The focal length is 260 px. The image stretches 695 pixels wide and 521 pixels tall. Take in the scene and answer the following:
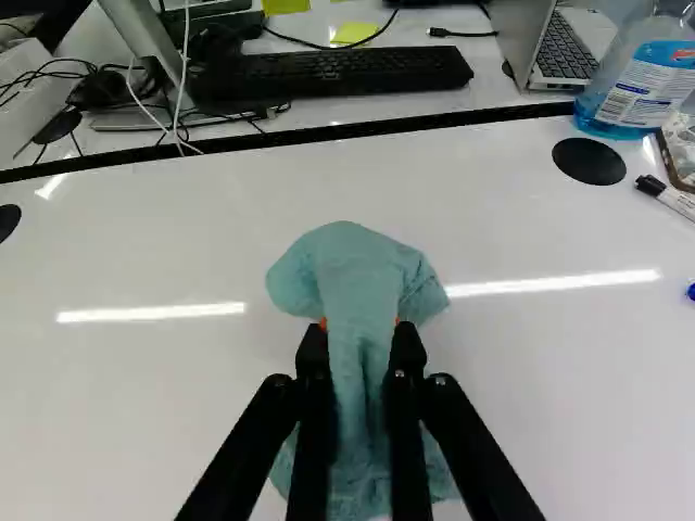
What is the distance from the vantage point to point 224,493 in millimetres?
82

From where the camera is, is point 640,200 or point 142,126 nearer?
point 640,200

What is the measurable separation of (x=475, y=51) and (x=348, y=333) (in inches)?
22.99

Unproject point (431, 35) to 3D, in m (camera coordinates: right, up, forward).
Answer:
(0.142, 0.452, 0.489)

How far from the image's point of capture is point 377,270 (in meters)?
0.15

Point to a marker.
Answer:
[664,195]

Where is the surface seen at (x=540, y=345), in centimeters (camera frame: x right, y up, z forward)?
(16.1, -6.6, 22.6)

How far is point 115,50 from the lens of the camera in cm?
43.3

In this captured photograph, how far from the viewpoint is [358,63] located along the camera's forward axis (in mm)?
408

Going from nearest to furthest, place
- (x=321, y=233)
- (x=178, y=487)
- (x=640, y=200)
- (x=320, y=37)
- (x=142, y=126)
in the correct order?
(x=321, y=233) < (x=178, y=487) < (x=640, y=200) < (x=142, y=126) < (x=320, y=37)

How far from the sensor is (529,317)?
9.43 inches

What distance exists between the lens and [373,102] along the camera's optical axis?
0.41 metres

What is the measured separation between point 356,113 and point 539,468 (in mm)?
459

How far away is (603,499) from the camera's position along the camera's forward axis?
17.4cm

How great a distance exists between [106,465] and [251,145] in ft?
1.31

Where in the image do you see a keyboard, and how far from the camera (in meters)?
[337, 70], 0.396 meters

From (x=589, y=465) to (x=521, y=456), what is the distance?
0.05m

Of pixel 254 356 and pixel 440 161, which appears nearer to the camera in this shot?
pixel 254 356

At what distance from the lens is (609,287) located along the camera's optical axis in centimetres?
24.8

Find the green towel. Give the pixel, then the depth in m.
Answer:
[357,266], 0.146 m
